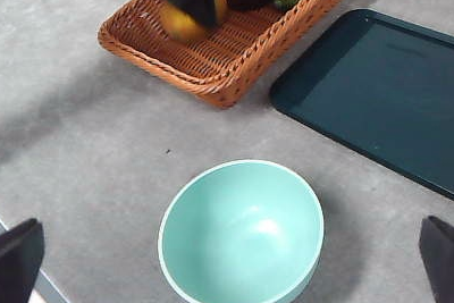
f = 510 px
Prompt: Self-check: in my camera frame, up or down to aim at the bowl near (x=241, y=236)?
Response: Down

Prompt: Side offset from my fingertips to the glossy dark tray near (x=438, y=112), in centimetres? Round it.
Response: Right 18cm

